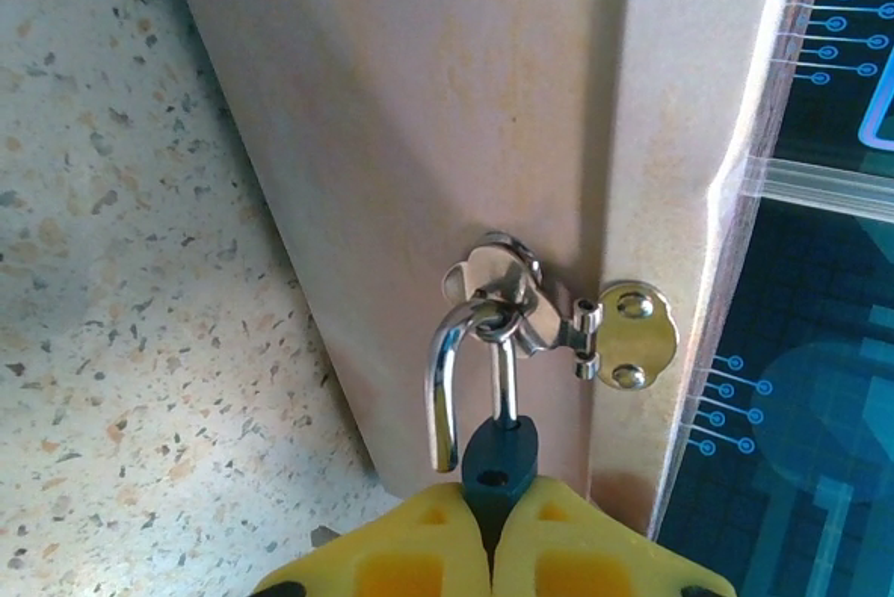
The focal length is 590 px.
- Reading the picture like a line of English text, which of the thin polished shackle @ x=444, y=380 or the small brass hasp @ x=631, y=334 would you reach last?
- The small brass hasp
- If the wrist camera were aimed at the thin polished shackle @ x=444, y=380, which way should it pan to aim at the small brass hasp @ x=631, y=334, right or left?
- Right
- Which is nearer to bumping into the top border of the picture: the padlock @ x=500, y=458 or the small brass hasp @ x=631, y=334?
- The small brass hasp
